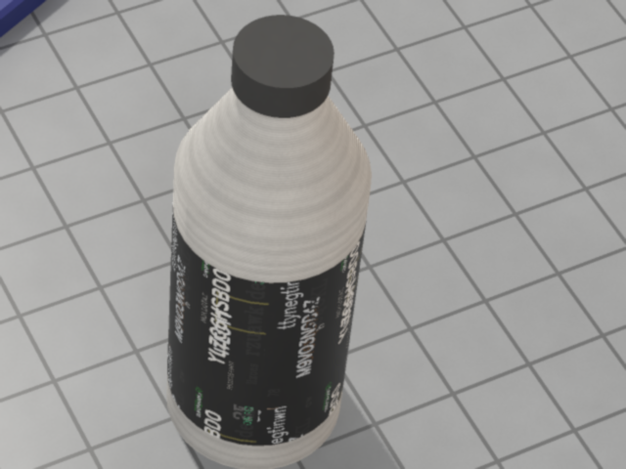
Operator: Less than 40 centimeters between the lens and pixel (262,357)?
Robot: nope
Operator: I want to know how far pixel (262,357) is from the bottle @ (265,254).
Robot: approximately 5.3 centimeters
Operator: Is pixel (333,21) at a shallower depth than the bottle @ (265,254)?
Robot: nope
Operator: Calculate the distance from pixel (333,21) to pixel (256,248).
Robot: approximately 25.4 centimeters
Operator: What's the depth to pixel (256,248)?
Robot: approximately 67.9 centimeters
Operator: Find the difference in distance from the camera, pixel (448,62) versus pixel (213,112).
Robot: approximately 22.3 centimeters
Operator: How much distance lies between pixel (448,62) and pixel (70,100), point to point?
Robot: approximately 15.4 centimeters
